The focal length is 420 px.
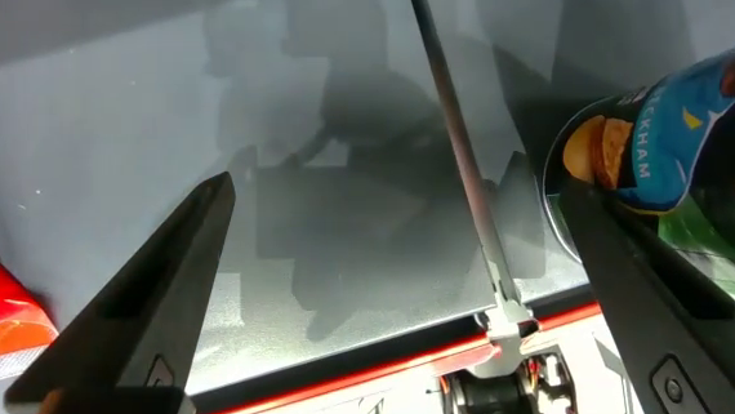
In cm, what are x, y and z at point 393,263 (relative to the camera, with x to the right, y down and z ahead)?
(0.9, 2.1, 15.2)

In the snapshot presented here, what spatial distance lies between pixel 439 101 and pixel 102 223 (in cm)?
13.1

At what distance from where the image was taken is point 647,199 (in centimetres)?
10.4

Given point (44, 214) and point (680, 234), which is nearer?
point (680, 234)

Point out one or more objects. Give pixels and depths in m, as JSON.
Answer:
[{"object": "green can", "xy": [696, 163], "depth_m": 0.090}]

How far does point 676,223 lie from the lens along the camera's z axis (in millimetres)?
98

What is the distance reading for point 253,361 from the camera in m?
0.151

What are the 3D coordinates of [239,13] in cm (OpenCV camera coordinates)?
(-4.8, -7.2, 15.5)

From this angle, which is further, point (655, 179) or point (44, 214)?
point (44, 214)

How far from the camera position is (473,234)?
154 millimetres

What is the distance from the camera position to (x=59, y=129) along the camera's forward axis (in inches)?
6.02

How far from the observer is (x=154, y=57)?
0.154m

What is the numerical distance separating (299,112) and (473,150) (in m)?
0.066

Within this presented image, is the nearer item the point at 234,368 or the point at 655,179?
the point at 655,179

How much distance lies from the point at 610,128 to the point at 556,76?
43 millimetres

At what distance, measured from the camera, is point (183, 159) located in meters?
0.153

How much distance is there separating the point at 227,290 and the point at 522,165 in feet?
0.385

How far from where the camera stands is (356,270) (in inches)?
5.97
